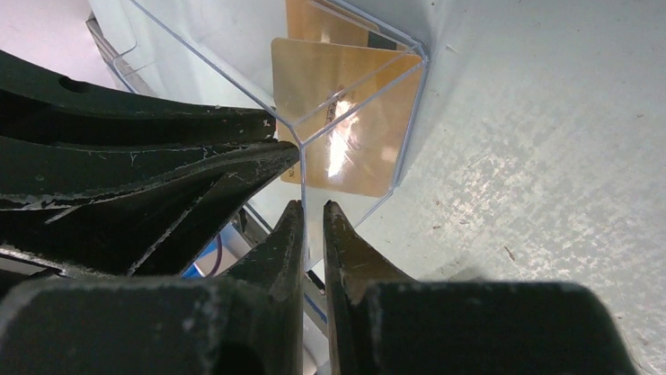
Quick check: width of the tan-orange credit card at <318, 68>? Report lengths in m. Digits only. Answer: 0.054
